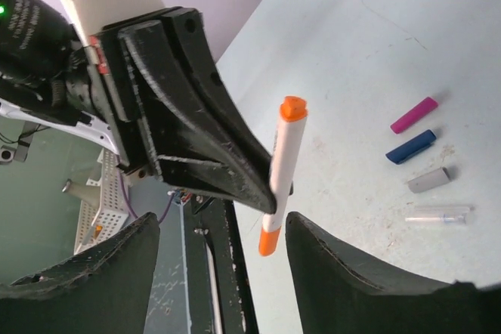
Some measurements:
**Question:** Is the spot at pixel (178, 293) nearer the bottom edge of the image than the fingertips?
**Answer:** Yes.

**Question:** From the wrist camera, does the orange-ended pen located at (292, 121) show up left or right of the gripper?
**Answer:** Easy: right.

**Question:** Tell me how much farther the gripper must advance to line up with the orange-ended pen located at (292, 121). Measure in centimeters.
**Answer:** 2.9 centimeters ahead.

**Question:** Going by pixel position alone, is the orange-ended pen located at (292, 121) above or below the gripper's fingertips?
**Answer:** In the picture, the orange-ended pen located at (292, 121) is above the gripper's fingertips.

